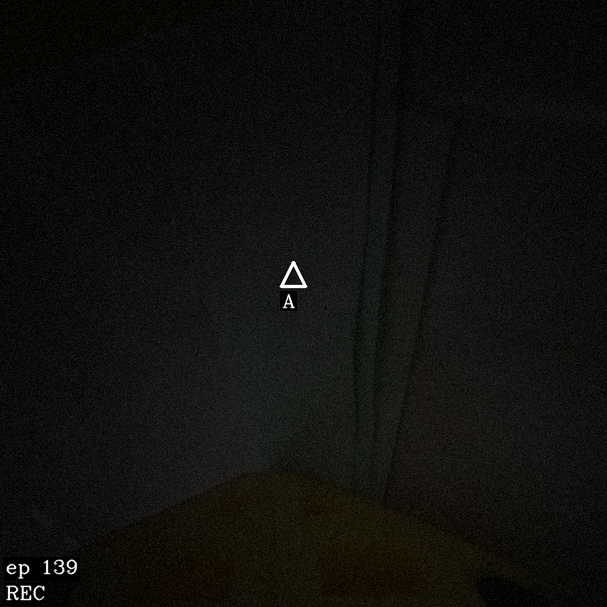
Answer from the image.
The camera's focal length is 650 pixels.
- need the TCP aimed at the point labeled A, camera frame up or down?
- Up
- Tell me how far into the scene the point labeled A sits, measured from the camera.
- About 0.082 meters
